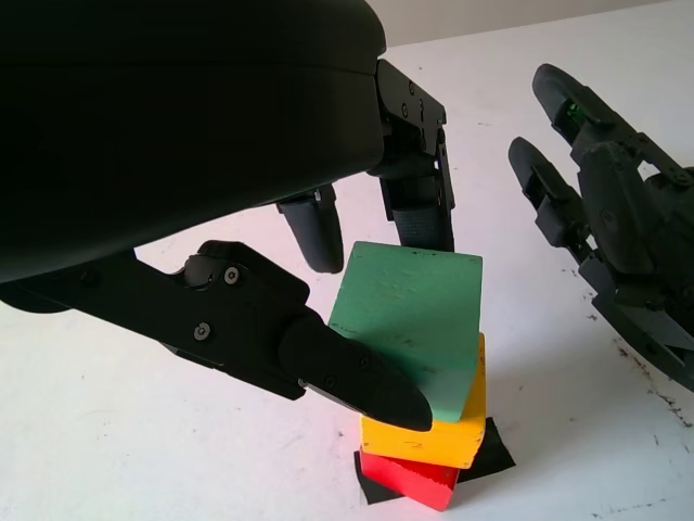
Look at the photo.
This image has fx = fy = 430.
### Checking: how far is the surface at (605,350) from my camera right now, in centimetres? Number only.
28.4

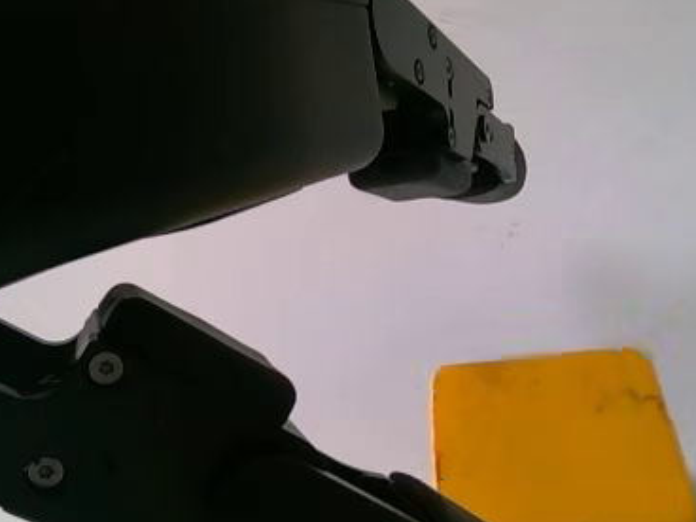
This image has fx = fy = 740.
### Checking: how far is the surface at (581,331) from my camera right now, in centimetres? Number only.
25.5

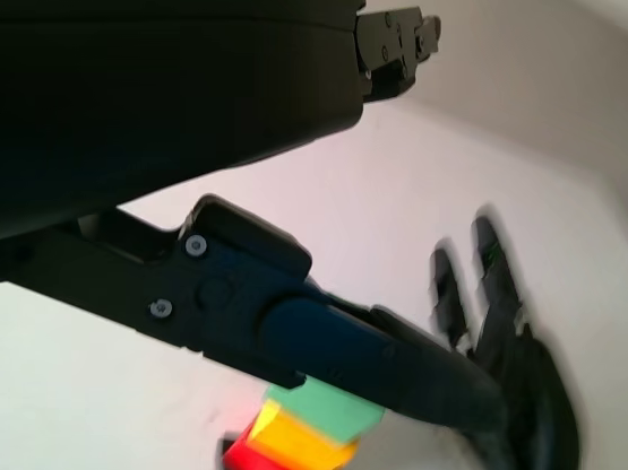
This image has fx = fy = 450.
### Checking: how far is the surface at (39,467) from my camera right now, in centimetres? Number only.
25.6

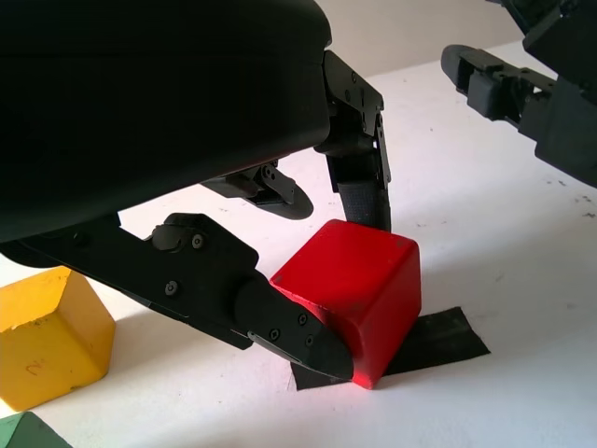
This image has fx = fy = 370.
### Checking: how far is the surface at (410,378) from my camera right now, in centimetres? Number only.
16.1

